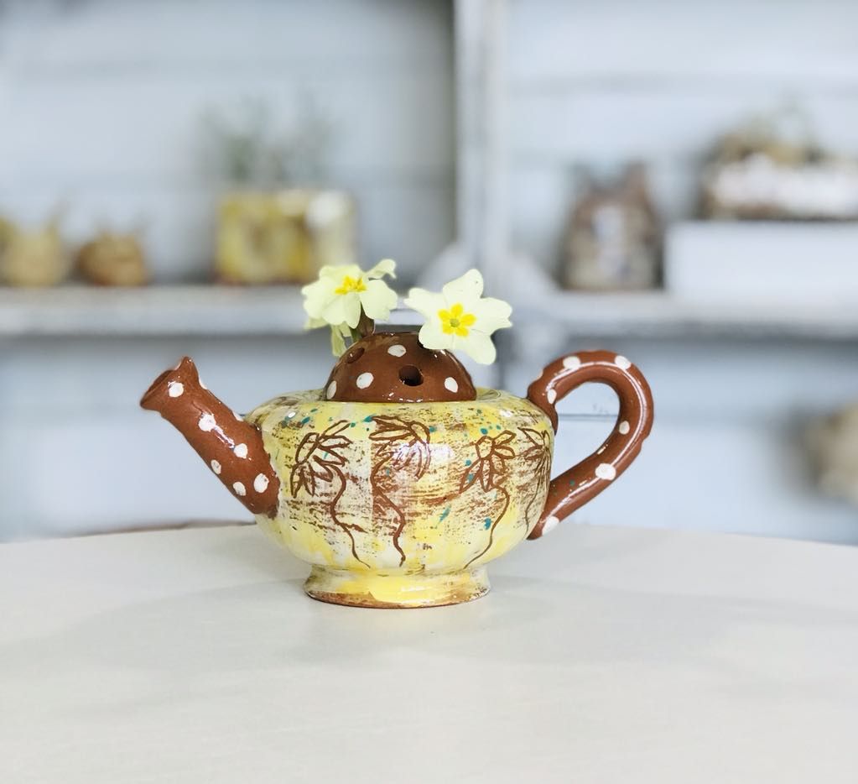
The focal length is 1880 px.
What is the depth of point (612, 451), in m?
0.568
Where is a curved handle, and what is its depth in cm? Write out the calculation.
Location: (616, 442)
Edges: (536, 538), (610, 352)
Size in the image = √((610 − 536)² + (538 − 352)²) = 200 px
True size ≈ 6.0 cm
Depth = focal length × true size / size in the image = 1880 × 6.0 / 200 = 56.4 cm
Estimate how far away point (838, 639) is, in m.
0.500
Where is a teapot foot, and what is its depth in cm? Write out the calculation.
Location: (395, 588)
Edges: (304, 587), (489, 587)
Size in the image = 489 − 304 = 185 px
True size ≈ 5.3 cm
Depth = focal length × true size / size in the image = 1880 × 5.3 / 185 = 53.9 cm
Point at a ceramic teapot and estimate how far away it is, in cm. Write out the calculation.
Location: (405, 467)
Edges: (141, 405), (635, 456)
Size in the image = √((635 − 141)² + (456 − 405)²) = 497 px
True size ≈ 14.0 cm
Depth = focal length × true size / size in the image = 1880 × 14.0 / 497 = 53.0 cm
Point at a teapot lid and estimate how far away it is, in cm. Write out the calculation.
Location: (397, 373)
Edges: (332, 371), (470, 376)
Size in the image = √((470 − 332)² + (376 − 371)²) = 138 px
True size ≈ 4.0 cm
Depth = focal length × true size / size in the image = 1880 × 4.0 / 138 = 54.5 cm
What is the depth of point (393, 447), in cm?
51.4
